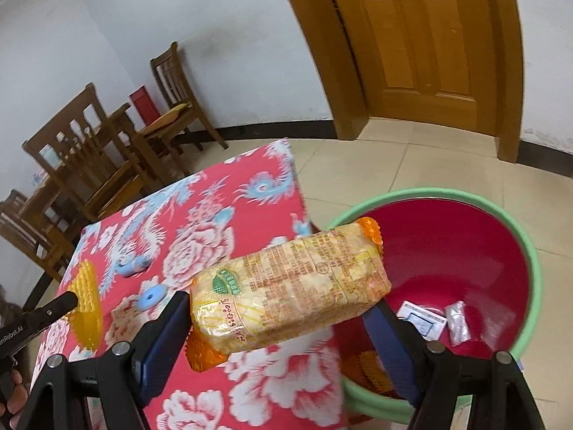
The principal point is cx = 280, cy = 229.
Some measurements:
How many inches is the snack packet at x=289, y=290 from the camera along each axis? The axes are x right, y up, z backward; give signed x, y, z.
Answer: 0.2, -1.0, -4.0
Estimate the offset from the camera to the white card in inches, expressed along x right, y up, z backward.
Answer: 10.0, -6.6, -14.3
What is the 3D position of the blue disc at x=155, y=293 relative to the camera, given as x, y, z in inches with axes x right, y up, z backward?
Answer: -6.0, -3.3, -11.3
